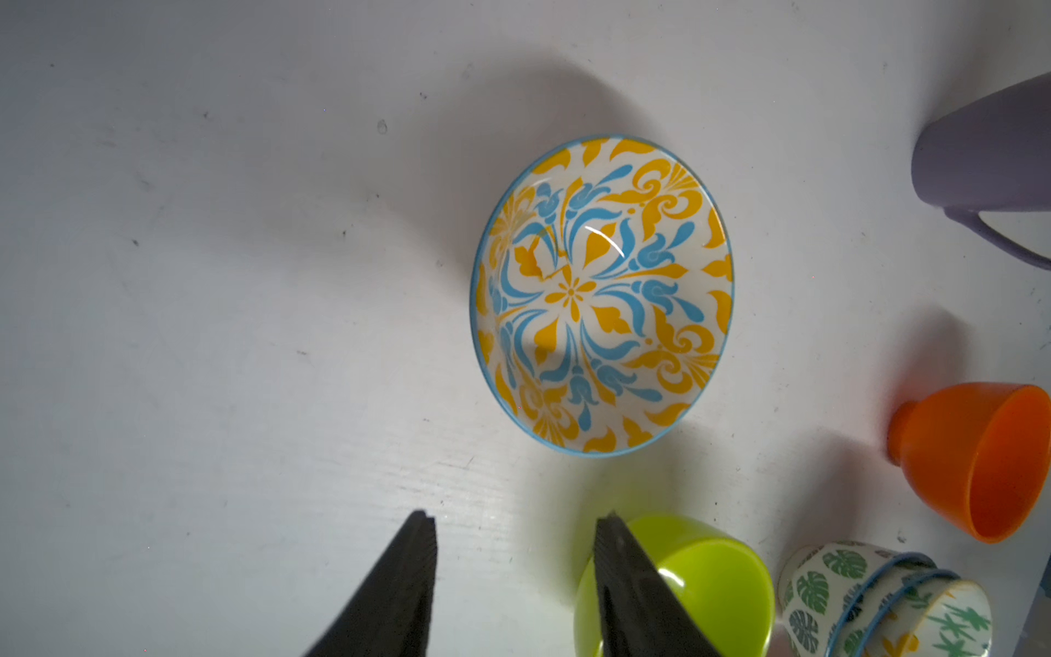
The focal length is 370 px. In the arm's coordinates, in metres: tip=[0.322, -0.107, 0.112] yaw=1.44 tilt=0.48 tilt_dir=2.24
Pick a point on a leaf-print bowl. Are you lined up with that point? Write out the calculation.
Leaf-print bowl: pixel (939, 621)
Spot straight below the gripper: (453, 402)
Offset right in the picture ≈ 0.251 m
Offset up in the picture ≈ -0.120 m
Picture right, in the arm's axes = (cos(yaw), sin(yaw)) = (cos(1.44), sin(1.44)) = (0.130, 0.991)
Picture up, in the arm's axes = (-sin(yaw), cos(yaw)) = (-0.991, 0.130)
Move = offset right × picture right + offset up × picture up = 0.251 × (0.130, 0.991) + (-0.120) × (-0.991, 0.130) = (0.152, 0.233) m
New position = tip + move = (0.322, -0.107) + (0.152, 0.233) = (0.474, 0.126) m
Distance to move = √(0.152² + 0.233²) = 0.278 m
Lined up (within 0.02 m)? 0.278 ≥ 0.02, so no
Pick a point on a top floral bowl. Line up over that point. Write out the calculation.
Top floral bowl: pixel (604, 275)
Spot straight below the gripper: (453, 402)
Offset right in the picture ≈ 0.083 m
Offset up in the picture ≈ 0.059 m
Picture right, in the arm's axes = (cos(yaw), sin(yaw)) = (cos(1.44), sin(1.44)) = (0.130, 0.991)
Picture up, in the arm's axes = (-sin(yaw), cos(yaw)) = (-0.991, 0.130)
Move = offset right × picture right + offset up × picture up = 0.083 × (0.130, 0.991) + 0.059 × (-0.991, 0.130) = (-0.048, 0.090) m
New position = tip + move = (0.322, -0.107) + (-0.048, 0.090) = (0.274, -0.017) m
Distance to move = √((-0.048)² + 0.090²) = 0.102 m
Already lined up (within 0.02 m)? 0.102 ≥ 0.02, so no
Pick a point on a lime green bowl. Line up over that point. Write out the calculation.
Lime green bowl: pixel (717, 576)
Spot straight below the gripper: (453, 402)
Offset right in the picture ≈ 0.143 m
Offset up in the picture ≈ -0.102 m
Picture right, in the arm's axes = (cos(yaw), sin(yaw)) = (cos(1.44), sin(1.44)) = (0.130, 0.991)
Picture up, in the arm's axes = (-sin(yaw), cos(yaw)) = (-0.991, 0.130)
Move = offset right × picture right + offset up × picture up = 0.143 × (0.130, 0.991) + (-0.102) × (-0.991, 0.130) = (0.120, 0.128) m
New position = tip + move = (0.322, -0.107) + (0.120, 0.128) = (0.442, 0.021) m
Distance to move = √(0.120² + 0.128²) = 0.175 m
Already lined up (within 0.02 m)? 0.175 ≥ 0.02, so no
